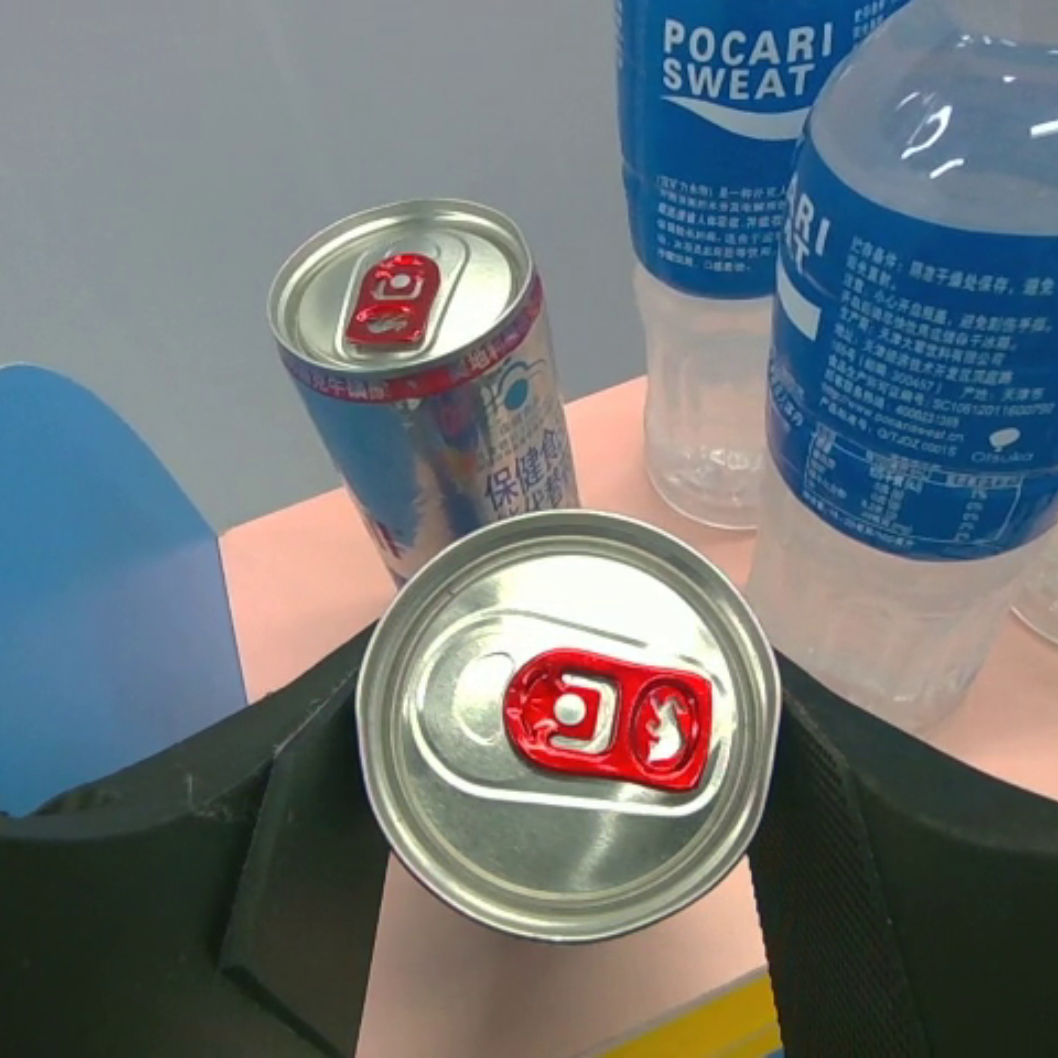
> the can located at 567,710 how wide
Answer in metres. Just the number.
0.051
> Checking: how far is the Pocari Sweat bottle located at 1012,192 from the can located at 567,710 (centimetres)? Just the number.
8.7
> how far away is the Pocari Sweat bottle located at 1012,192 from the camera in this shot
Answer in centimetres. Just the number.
11.0
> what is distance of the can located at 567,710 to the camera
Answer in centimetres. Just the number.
10.4
